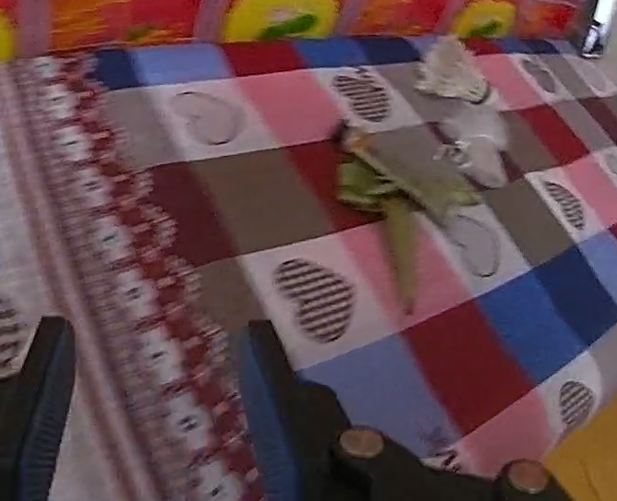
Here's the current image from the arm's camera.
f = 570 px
Q1. Could you tell me how far apart the point at <389, 285> and the phone located at <610, 2> really are?
Options: 312 millimeters | 217 millimeters | 448 millimeters | 644 millimeters
A1. 644 millimeters

Q2. Of the point at <296, 433> and the phone located at <610, 2>, which has the smaller depth?
Options: the point at <296, 433> | the phone located at <610, 2>
A2. the point at <296, 433>

Q3. The point at <363, 255> vs the point at <442, 156>: is the first one farther from the camera?
Options: No | Yes
A3. No

